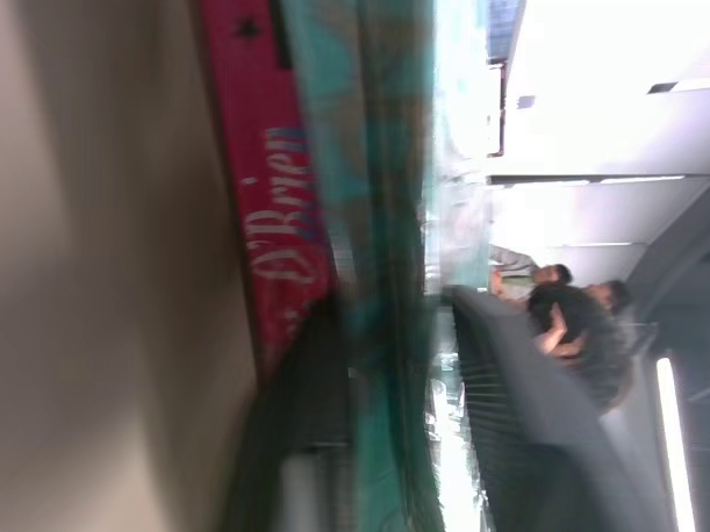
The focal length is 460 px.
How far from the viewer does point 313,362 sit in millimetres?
75

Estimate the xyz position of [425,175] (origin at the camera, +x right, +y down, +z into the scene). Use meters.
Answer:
(0.012, -0.016, 0.079)

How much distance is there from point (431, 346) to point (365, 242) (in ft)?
0.079

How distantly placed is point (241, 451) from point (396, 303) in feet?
0.127

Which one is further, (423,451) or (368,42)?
(423,451)

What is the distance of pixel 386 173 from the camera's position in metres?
0.080

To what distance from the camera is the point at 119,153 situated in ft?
0.289

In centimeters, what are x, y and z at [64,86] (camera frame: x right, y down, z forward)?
(-4.9, -3.0, 7.7)

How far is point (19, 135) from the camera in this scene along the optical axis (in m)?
0.068

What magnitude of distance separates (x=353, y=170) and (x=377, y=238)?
1.3cm

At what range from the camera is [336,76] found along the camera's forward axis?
0.076 m

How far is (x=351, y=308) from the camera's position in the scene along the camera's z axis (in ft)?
0.287

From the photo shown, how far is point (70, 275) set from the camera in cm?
7.6

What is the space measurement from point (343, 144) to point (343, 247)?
0.73 inches

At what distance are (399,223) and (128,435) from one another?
0.062 m

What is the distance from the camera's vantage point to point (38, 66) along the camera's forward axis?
0.236ft

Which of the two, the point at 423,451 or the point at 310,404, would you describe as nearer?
the point at 310,404

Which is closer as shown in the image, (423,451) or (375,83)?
(375,83)

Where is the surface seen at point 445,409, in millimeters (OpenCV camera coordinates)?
(19, 29, 94)

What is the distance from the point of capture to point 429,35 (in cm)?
7.4
